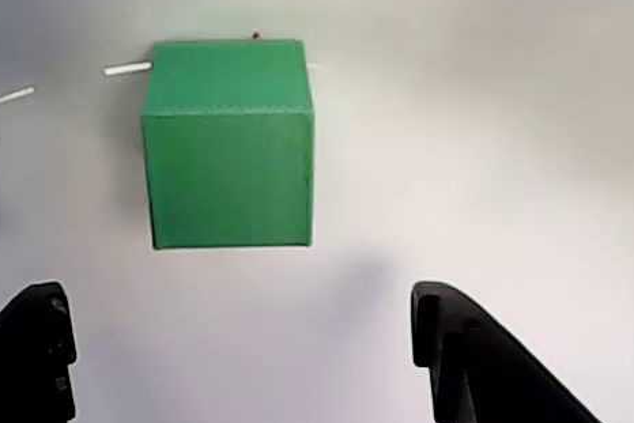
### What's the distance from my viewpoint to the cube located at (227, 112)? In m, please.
About 0.088 m.

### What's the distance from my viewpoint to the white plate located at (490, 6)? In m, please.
About 0.098 m.

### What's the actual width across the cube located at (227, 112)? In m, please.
My estimate is 0.020 m.

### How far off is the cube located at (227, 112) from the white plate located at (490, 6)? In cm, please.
I'd say 3.8 cm.

